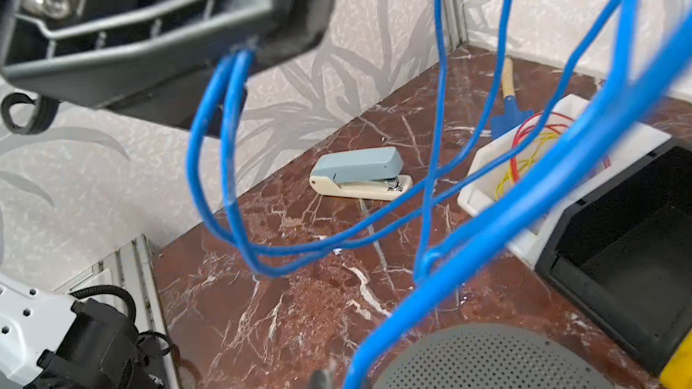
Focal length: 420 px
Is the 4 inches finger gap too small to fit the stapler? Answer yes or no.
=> No.
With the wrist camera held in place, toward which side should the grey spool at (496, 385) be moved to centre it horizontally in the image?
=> left
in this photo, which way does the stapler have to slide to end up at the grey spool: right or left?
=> right
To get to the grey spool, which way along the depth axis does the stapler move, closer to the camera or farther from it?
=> closer
